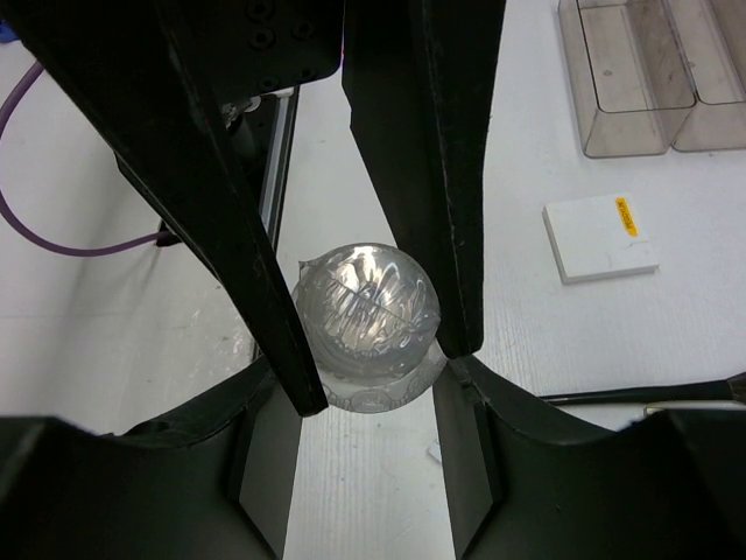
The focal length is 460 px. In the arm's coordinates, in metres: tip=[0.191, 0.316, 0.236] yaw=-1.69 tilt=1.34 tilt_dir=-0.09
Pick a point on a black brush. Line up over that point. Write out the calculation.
Black brush: at (729, 390)
Going straight down, the gripper lands at: (369, 342)
Offset right in the image ≈ 0.228 m
Offset up in the image ≈ 0.030 m (measured in the arm's xy plane; from this camera angle, the point appears below the landing spot)
Image right, in the arm's axes = (cos(yaw), sin(yaw)) = (cos(-1.69), sin(-1.69)) = (-0.119, -0.993)
Image up, in the arm's axes = (-sin(yaw), cos(yaw)) = (0.993, -0.119)
Move = offset right × image right + offset up × image up = 0.228 × (-0.119, -0.993) + 0.030 × (0.993, -0.119) = (0.003, -0.230) m
Goal = tip + move = (0.191, 0.316) + (0.003, -0.230) = (0.194, 0.086) m
Distance to move = √(0.003² + (-0.230)²) = 0.230 m
Already lined up (within 0.02 m)? 0.230 ≥ 0.02, so no
